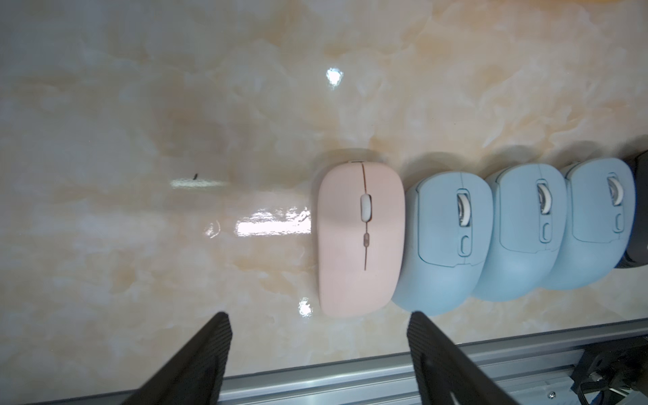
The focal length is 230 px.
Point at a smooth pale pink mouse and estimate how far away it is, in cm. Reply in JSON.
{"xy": [361, 200], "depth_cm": 13.6}
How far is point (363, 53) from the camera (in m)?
0.127
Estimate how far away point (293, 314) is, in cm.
17.7
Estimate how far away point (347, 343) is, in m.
0.197
